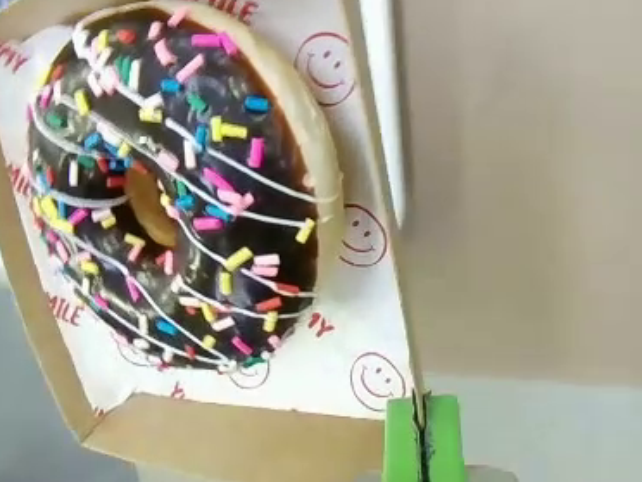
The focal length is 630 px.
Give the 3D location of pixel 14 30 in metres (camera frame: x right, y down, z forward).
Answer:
(-0.105, -0.070, 0.186)

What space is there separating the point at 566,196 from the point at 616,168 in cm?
3.5

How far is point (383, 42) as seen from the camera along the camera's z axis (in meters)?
0.36

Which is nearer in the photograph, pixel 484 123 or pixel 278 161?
pixel 278 161

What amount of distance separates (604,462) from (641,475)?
96mm

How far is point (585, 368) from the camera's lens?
1.217ft

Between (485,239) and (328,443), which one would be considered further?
(485,239)

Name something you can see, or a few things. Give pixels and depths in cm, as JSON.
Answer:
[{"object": "paper tray", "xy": [237, 444], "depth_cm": 20.1}, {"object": "sprinkled chocolate donut", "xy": [176, 185], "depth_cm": 15.1}]

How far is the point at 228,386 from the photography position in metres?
0.21

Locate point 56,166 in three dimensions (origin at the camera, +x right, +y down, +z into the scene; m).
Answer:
(-0.077, -0.021, 0.170)

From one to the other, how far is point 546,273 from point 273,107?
0.28 meters

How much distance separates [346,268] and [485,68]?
0.23 meters

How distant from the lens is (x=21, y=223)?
21.5 cm

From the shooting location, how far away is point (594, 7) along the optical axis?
12.45 inches

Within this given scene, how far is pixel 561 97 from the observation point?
1.111ft

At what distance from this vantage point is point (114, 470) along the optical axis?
86.46 inches

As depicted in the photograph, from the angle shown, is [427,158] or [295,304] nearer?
[295,304]

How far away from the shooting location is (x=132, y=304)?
17.4 cm
